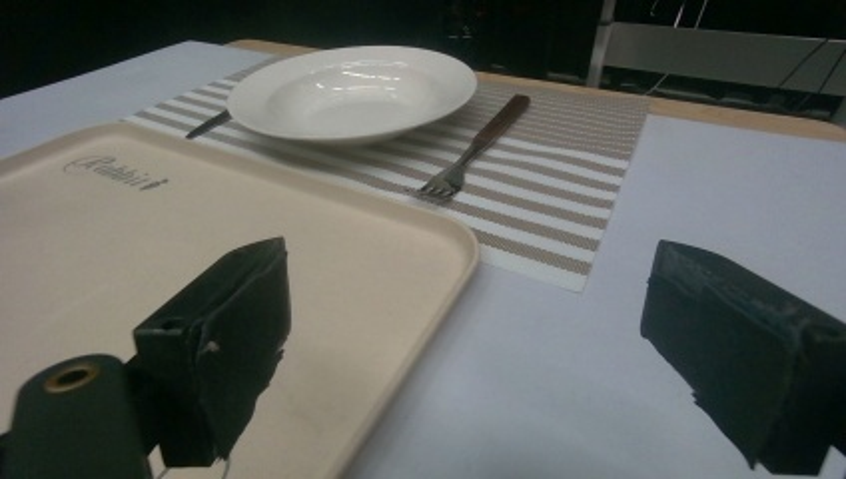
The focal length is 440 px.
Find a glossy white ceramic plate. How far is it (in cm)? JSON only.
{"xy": [344, 94], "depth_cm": 43.0}
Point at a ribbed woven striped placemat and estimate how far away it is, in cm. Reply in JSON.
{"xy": [533, 204], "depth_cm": 28.8}
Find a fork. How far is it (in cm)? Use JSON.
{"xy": [445, 184], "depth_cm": 30.7}
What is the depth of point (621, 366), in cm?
19.1
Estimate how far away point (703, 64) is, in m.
1.428
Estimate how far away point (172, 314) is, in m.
0.063
